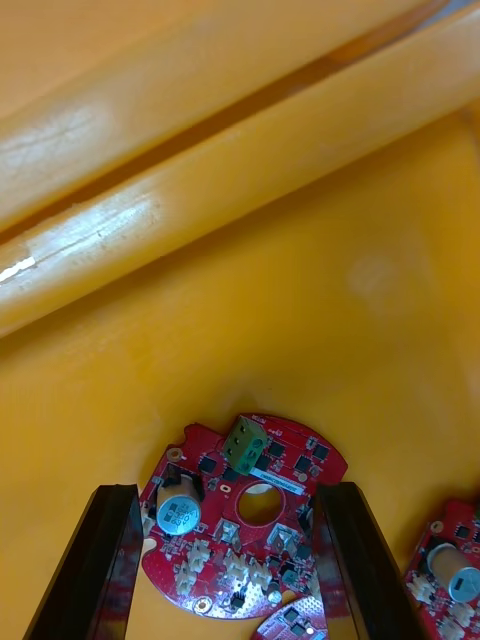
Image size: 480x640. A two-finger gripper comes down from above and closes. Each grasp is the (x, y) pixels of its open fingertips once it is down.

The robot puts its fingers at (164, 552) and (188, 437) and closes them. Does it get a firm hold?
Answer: Yes

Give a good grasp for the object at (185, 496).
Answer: [[125, 500], [225, 491]]

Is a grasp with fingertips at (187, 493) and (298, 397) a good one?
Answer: No

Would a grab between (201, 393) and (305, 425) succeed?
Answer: No

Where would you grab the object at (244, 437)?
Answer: [[202, 429], [281, 457]]

